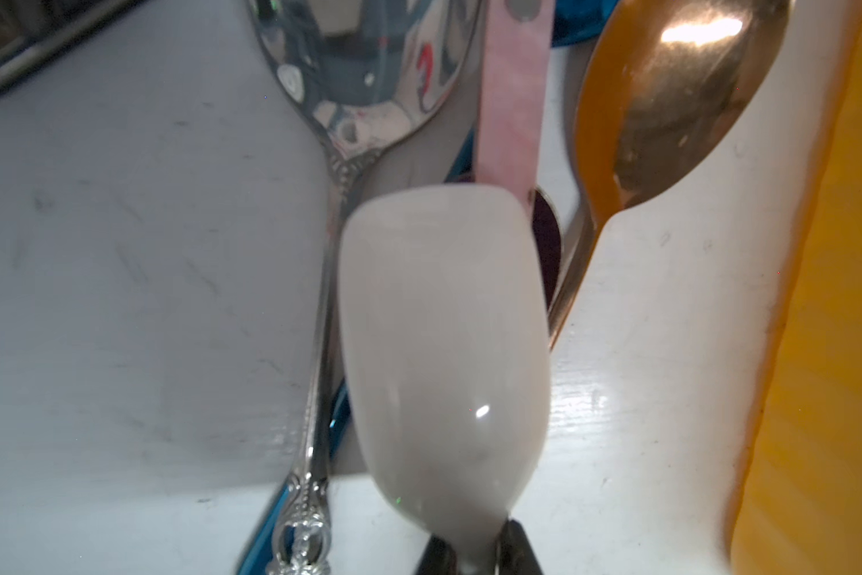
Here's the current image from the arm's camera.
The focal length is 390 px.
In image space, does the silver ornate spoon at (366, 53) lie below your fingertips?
no
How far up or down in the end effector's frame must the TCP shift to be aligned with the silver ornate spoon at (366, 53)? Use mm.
up: 98 millimetres
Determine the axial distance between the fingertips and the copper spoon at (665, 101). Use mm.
around 33 millimetres
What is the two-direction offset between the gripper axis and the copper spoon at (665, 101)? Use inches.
right: 1.6 inches / up: 3.5 inches
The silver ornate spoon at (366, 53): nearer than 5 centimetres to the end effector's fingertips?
no
